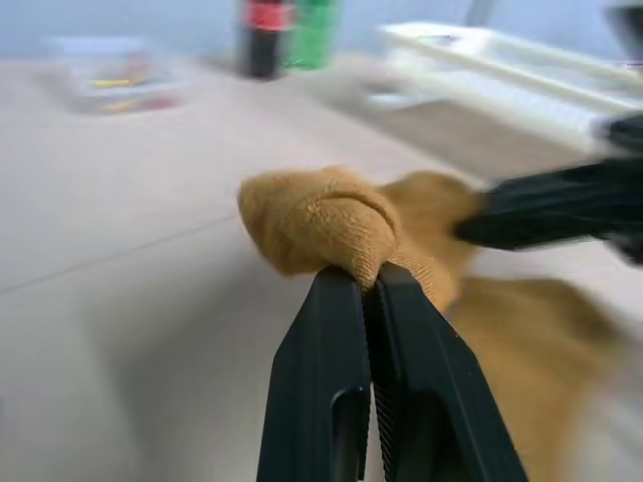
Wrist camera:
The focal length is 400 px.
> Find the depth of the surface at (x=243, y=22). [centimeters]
About 50.8 centimeters from the camera.
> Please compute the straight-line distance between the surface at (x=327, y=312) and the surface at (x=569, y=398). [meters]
0.174 meters
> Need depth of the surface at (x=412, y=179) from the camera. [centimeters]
It's about 21.5 centimeters away.
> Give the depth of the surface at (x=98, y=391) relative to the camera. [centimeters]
It's 15.7 centimeters away.
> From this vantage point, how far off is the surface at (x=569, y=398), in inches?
7.3 inches or so.
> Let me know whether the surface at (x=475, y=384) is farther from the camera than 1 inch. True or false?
True.
